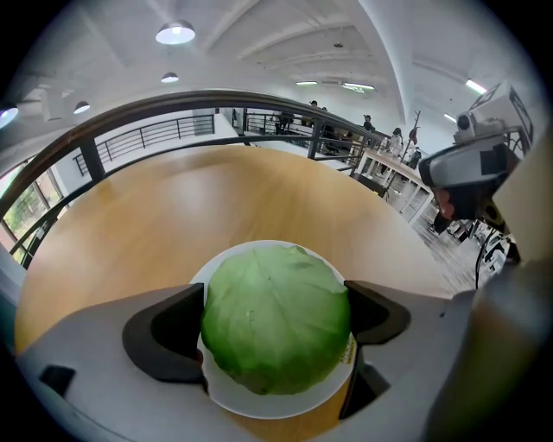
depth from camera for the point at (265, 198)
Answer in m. Depth: 0.217 m.
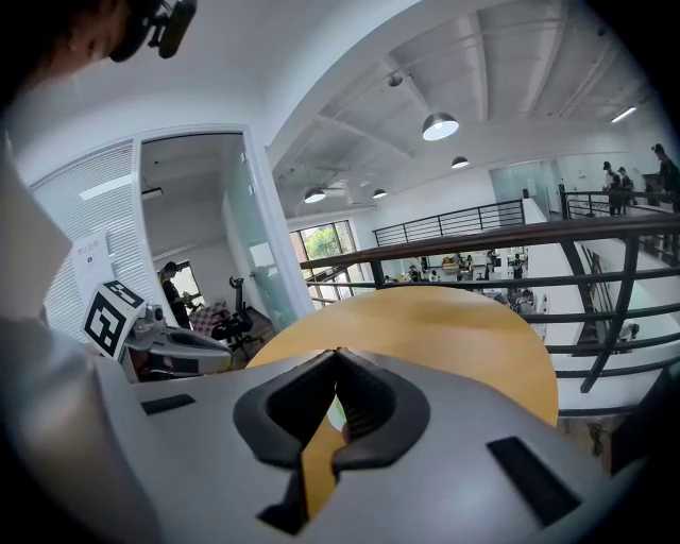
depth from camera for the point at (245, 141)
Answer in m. Depth: 1.107 m.
